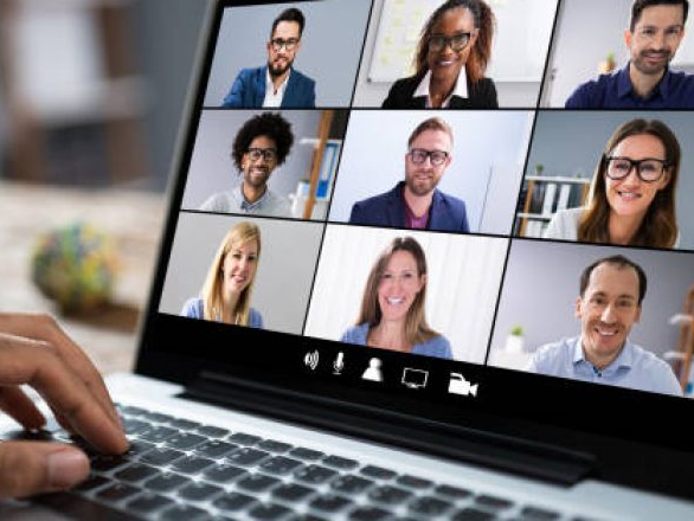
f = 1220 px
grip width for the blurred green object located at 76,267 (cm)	7.8
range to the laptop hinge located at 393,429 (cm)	68.0
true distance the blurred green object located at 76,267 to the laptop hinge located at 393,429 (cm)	49.5
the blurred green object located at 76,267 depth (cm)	108.6
